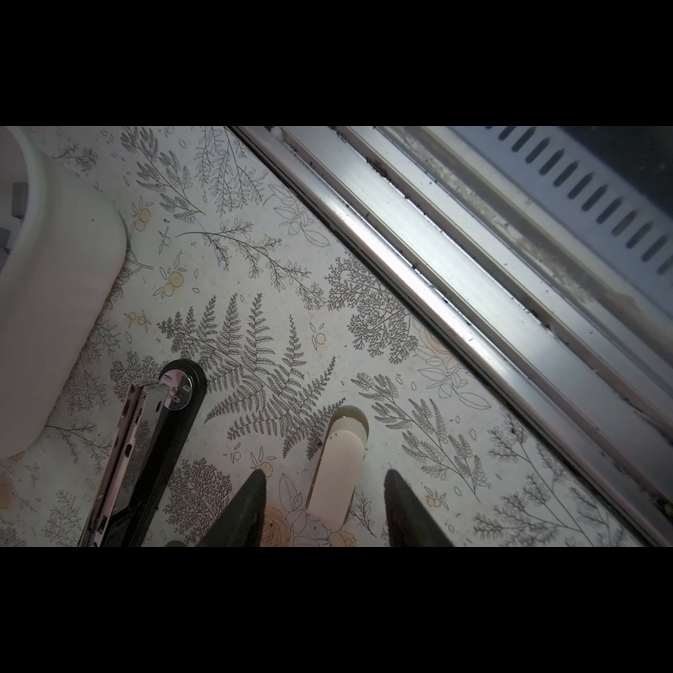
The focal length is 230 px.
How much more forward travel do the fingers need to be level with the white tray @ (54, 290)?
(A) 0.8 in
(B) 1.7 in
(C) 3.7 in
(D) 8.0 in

(C)

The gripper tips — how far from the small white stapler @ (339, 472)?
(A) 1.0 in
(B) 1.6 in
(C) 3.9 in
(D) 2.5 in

(B)

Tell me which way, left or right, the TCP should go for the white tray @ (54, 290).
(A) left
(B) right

(A)

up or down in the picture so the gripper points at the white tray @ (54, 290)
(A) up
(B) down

(A)

